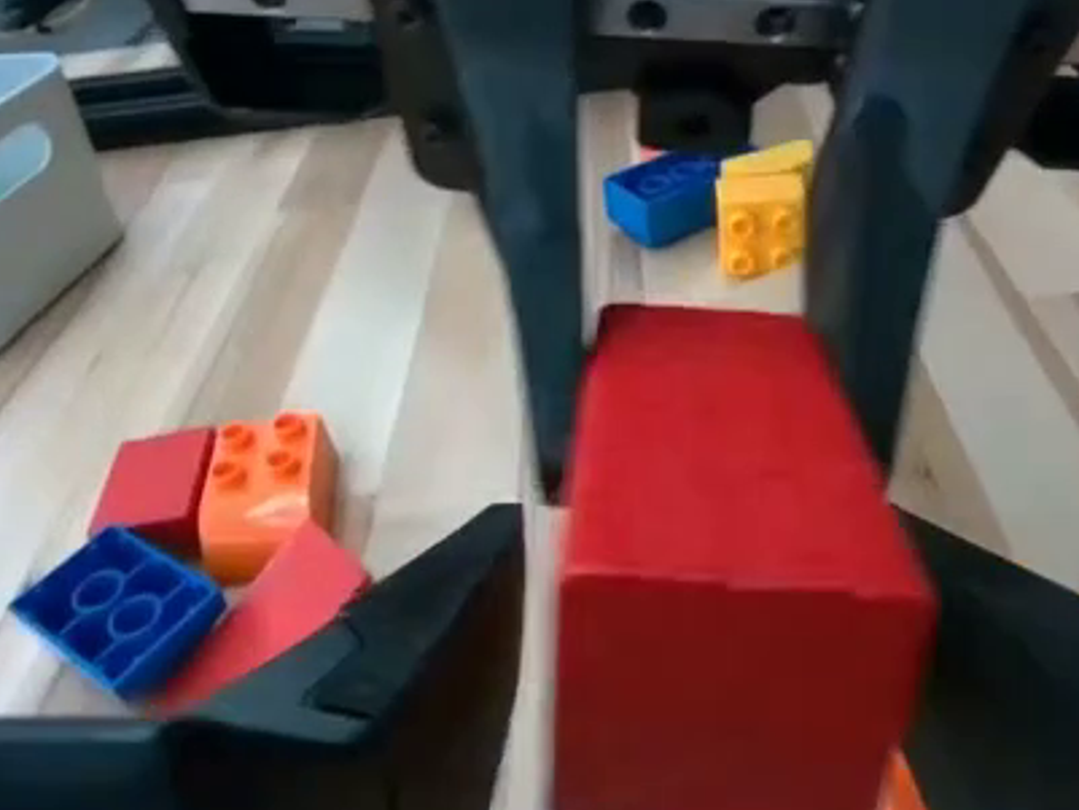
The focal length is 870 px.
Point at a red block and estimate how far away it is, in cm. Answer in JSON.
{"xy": [743, 639], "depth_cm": 6.9}
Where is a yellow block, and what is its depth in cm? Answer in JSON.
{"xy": [762, 200], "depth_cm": 32.3}
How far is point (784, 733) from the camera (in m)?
0.072
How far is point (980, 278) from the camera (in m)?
0.322
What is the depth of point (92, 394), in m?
0.326
